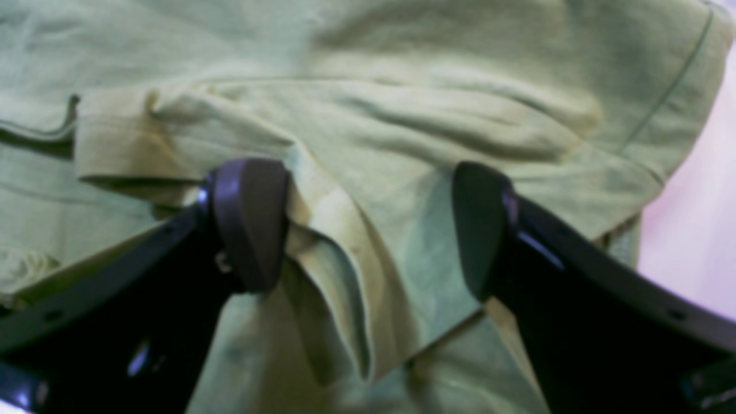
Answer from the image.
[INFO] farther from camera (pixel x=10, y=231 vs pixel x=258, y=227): Pixel x=10, y=231
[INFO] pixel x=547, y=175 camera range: 0.092 m
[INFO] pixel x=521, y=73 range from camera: 0.093 m
